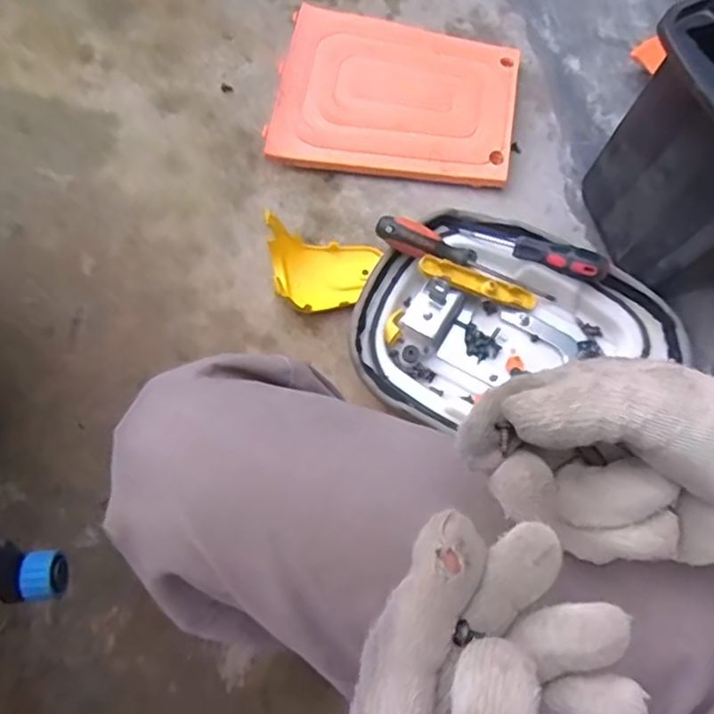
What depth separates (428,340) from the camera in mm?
719

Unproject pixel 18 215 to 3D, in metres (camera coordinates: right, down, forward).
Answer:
(-0.426, -0.178, 0.826)

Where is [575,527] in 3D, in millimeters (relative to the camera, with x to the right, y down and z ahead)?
(92, 72, 277)

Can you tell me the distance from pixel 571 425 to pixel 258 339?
0.579 meters

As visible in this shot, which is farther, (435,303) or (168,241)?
(168,241)

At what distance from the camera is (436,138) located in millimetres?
834

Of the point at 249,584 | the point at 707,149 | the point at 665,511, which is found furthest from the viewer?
the point at 707,149

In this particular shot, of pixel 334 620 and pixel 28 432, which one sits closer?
pixel 334 620

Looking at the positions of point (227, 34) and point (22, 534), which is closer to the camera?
point (22, 534)

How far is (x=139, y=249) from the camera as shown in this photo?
0.825 m

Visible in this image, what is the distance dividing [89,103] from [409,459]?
0.798 meters

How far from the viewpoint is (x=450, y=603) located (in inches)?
8.76

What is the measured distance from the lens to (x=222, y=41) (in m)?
0.919

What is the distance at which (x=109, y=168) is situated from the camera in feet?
2.816

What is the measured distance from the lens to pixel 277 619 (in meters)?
0.305

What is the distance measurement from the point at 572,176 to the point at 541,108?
0.107 metres

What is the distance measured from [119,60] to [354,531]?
2.800ft

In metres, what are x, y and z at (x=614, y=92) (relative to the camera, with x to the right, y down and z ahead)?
(0.354, -0.364, 0.902)

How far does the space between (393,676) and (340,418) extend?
12.4 centimetres

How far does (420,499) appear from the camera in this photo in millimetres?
301

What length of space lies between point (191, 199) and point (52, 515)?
41.2 cm

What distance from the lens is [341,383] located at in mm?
764

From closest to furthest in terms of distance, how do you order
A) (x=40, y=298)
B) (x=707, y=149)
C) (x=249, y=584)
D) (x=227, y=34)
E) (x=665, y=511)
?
(x=665, y=511)
(x=249, y=584)
(x=707, y=149)
(x=40, y=298)
(x=227, y=34)
